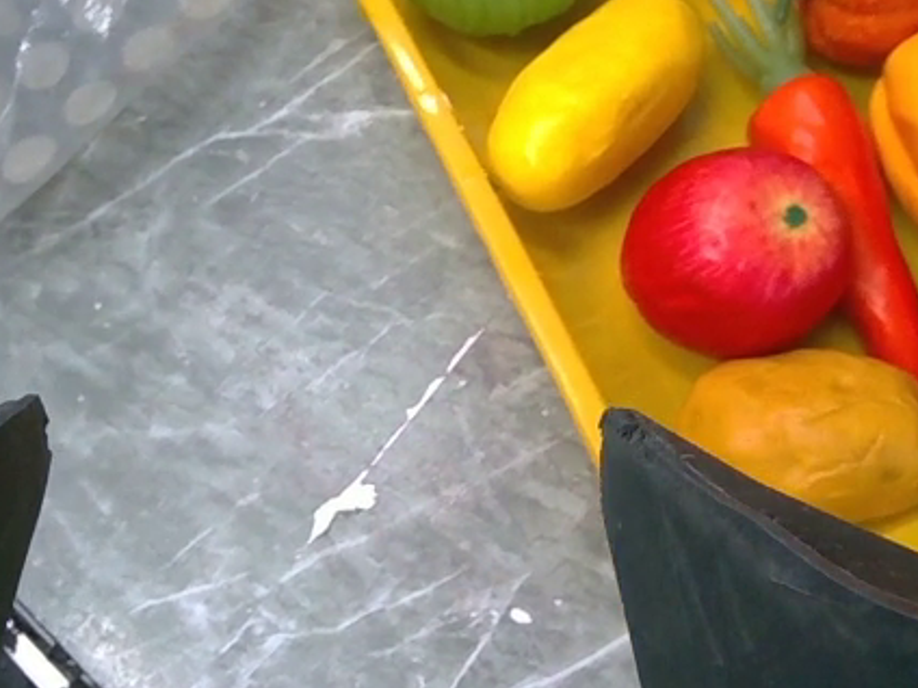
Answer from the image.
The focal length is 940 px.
Prompt: If I'm looking through this camera, how far away is the yellow tray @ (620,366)?
Response: 386 mm

Prompt: Estimate the left/right move needed to align the gripper with the yellow tray.
Response: right: 115 mm

